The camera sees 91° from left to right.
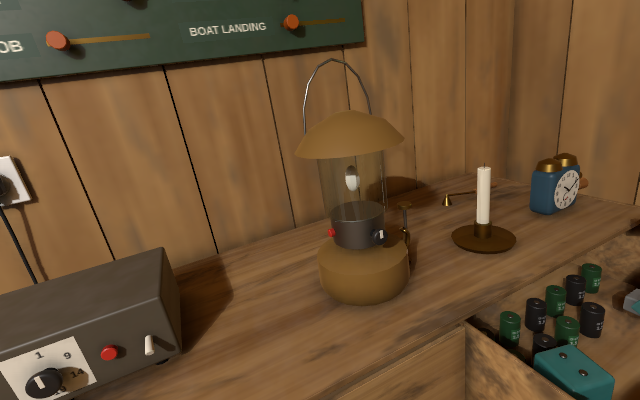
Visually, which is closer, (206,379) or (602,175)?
(206,379)

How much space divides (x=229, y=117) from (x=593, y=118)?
0.966m

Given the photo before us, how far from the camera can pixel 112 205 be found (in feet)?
2.121

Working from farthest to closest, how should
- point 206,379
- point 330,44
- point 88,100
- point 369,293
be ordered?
1. point 330,44
2. point 88,100
3. point 369,293
4. point 206,379

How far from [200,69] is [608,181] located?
1.092 m

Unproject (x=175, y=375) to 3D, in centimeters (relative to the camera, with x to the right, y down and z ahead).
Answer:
(-19.6, 23.8, 42.5)

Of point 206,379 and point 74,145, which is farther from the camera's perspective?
point 74,145

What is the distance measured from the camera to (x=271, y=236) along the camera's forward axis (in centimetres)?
81.4

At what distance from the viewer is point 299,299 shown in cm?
53.9

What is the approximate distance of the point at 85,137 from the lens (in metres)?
0.600

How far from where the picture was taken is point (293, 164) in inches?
31.09

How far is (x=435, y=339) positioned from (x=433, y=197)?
503 millimetres

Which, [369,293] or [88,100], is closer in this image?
[369,293]

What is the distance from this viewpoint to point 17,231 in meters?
0.592

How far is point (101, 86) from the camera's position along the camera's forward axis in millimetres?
591

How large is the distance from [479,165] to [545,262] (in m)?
0.604

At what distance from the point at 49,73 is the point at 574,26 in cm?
121.5

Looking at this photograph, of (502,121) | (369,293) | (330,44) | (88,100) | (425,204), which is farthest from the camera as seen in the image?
(502,121)

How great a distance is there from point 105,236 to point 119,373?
0.348m

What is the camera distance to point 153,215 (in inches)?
26.90

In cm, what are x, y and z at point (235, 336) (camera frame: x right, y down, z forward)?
(-12.9, 20.8, 47.8)

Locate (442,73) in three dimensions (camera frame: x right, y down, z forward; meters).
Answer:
(0.356, -0.367, 0.910)

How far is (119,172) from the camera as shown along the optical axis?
2.090ft
